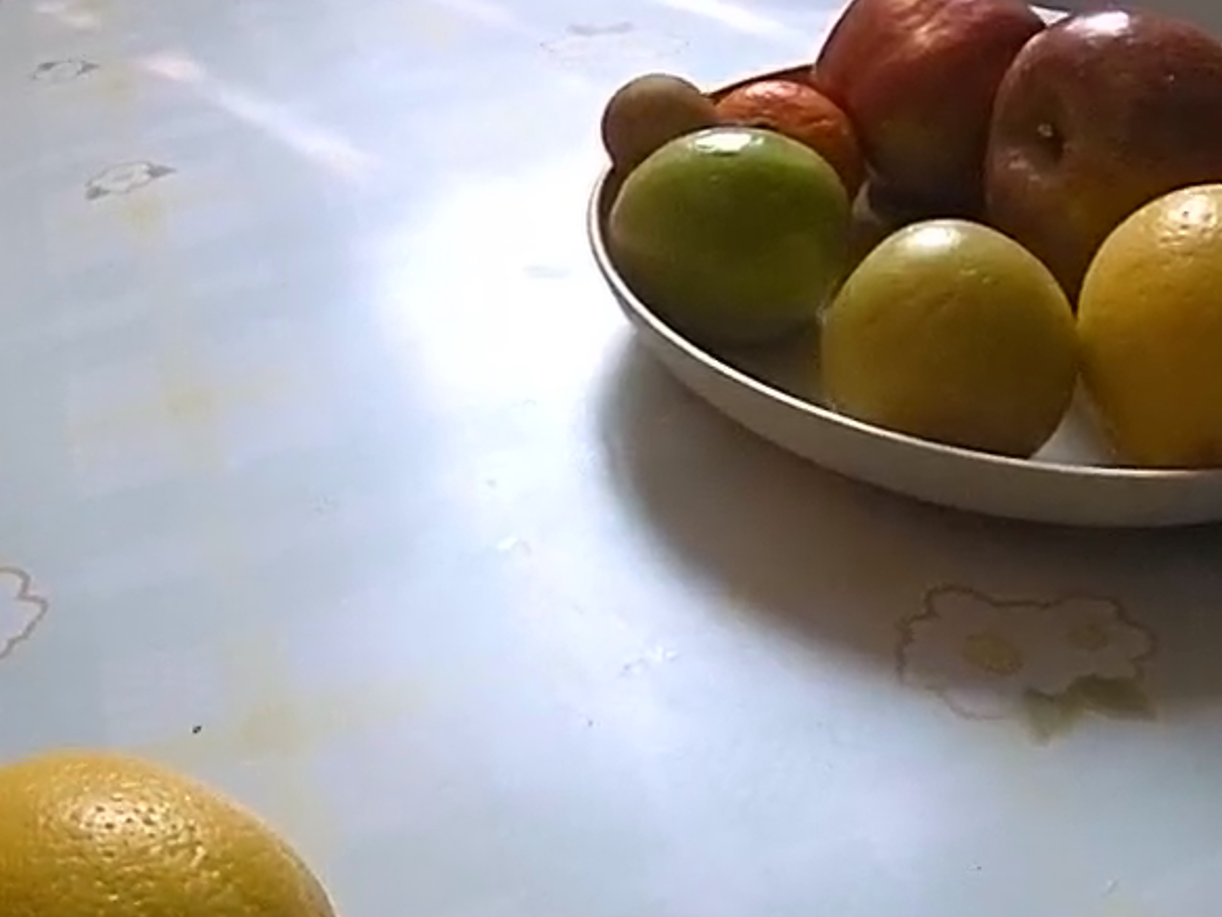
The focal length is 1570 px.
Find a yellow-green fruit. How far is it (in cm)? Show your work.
Location: (946, 336)
Opposite edges: (833, 300), (1075, 364)
Size in pixels = √((1075 − 833)² + (364 − 300)²) = 250 px
Physical size ≈ 4.5 cm
Depth = focal length × physical size ÷ size in pixels = 1570 × 4.5 ÷ 250 = 28.3 cm
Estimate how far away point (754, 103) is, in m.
0.341
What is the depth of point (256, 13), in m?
0.533
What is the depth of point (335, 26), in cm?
51.4
